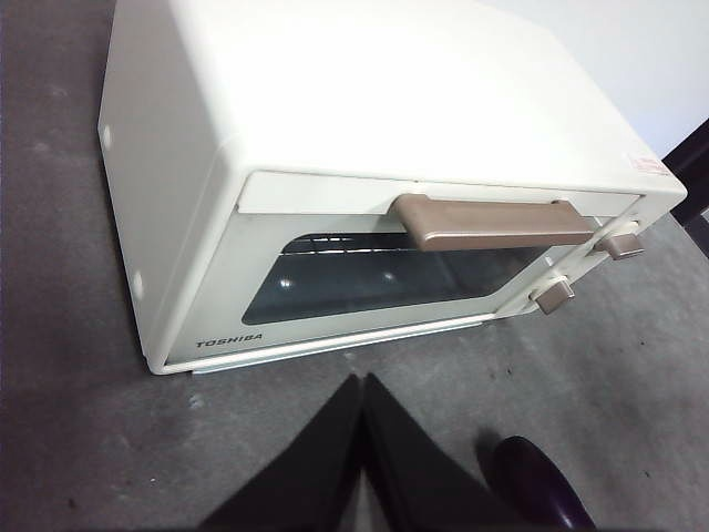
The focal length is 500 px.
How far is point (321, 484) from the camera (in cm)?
7.6
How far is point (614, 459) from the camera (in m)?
0.477
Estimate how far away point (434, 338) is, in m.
0.463
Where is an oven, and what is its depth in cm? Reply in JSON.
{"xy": [377, 166], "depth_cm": 21.2}
